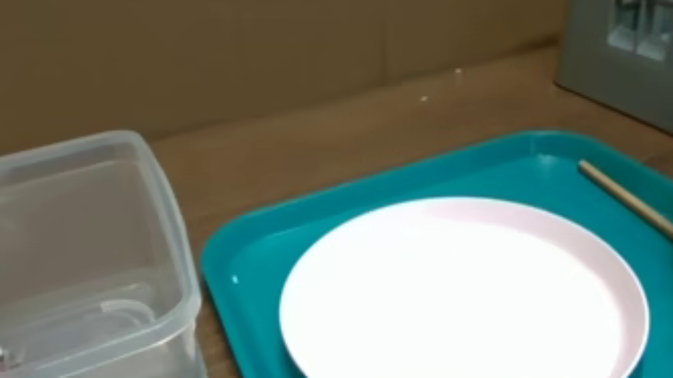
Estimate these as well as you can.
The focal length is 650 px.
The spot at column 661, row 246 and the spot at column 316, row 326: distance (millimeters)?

215 millimeters.

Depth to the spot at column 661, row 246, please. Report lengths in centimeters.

39.0 centimeters.

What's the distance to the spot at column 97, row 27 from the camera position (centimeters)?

54.9 centimeters.

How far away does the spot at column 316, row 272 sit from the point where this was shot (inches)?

14.7 inches.

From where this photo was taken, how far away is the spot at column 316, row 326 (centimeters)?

34.5 centimeters.

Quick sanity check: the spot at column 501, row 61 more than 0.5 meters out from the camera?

Yes.

